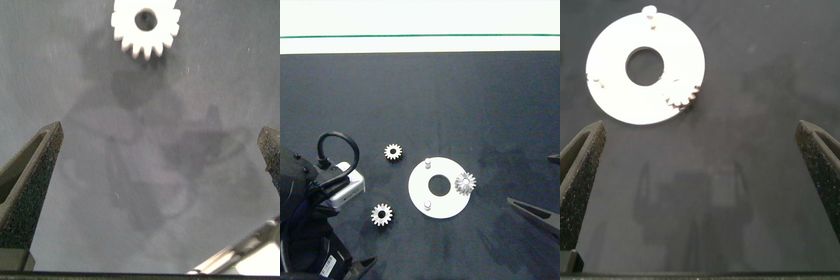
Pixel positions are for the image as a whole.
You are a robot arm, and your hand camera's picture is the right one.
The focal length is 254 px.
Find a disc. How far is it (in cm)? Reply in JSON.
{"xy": [645, 66], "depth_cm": 30.5}
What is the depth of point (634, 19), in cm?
30.5
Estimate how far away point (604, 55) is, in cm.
30.3
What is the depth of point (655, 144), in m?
0.293
